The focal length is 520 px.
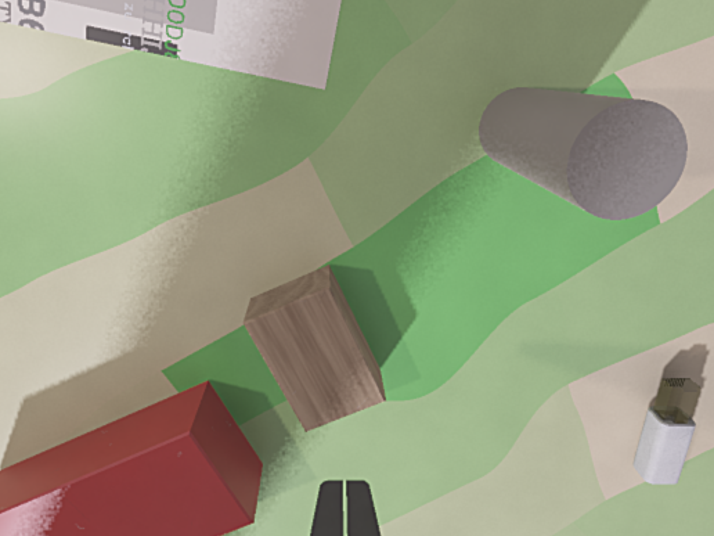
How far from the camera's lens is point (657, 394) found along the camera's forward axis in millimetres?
212

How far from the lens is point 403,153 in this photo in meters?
0.17

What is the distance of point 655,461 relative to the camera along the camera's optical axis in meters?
0.21

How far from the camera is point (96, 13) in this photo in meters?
0.15

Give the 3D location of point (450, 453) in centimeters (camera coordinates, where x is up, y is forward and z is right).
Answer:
(-7.7, 22.1, 3.9)

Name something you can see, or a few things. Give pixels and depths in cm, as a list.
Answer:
- cylinder (588, 147): 11.0 cm
- plug (667, 431): 20.7 cm
- block (314, 349): 17.5 cm

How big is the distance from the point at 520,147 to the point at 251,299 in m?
0.10

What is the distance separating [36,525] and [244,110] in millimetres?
163

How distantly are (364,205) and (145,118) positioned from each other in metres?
0.08

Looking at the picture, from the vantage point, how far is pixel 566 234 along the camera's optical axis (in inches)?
7.40

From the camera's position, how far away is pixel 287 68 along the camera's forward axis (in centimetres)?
16.1

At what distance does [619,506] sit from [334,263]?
0.17 meters

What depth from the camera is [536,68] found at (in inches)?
6.55

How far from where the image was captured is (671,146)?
11.1cm

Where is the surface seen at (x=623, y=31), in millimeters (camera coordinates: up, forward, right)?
(74, 164, 83)
